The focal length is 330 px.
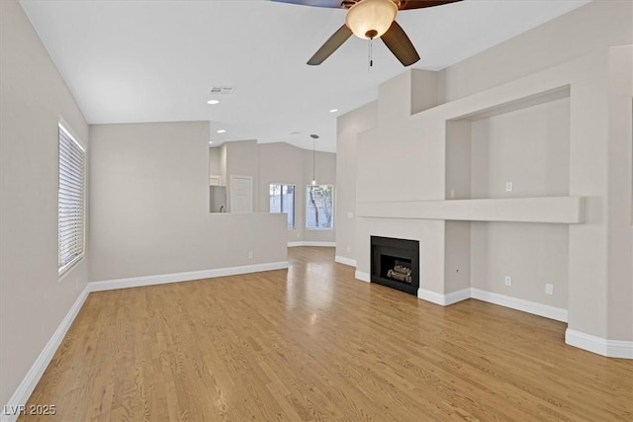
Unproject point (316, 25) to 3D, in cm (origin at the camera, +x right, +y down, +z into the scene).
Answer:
(0, -183, 326)

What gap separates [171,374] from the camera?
264 cm

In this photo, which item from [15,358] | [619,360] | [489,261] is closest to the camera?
[15,358]

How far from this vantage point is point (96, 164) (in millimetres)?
5293

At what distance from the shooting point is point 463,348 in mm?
3092

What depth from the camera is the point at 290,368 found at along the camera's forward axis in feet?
8.93

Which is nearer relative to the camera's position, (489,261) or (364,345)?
(364,345)

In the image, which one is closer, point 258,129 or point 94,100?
point 94,100

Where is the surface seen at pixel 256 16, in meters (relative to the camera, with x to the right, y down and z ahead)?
(-0.53, -1.72, 2.93)

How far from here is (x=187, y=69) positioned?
377 centimetres

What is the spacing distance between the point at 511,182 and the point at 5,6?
5.01 meters

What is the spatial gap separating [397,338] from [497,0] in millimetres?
3476

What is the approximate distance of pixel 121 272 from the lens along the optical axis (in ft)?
18.0

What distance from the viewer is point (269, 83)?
459cm

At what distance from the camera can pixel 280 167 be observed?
1102 cm

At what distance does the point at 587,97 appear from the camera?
3105mm

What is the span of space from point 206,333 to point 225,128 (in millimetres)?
5014

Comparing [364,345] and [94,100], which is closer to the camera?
[364,345]

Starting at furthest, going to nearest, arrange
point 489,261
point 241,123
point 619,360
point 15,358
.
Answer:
point 241,123 > point 489,261 > point 619,360 > point 15,358

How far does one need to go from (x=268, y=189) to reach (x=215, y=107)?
5.53m

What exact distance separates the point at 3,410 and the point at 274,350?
6.00 feet

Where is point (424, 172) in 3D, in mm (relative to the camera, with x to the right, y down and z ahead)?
(1539, -548, 4723)

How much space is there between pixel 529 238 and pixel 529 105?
1.60m
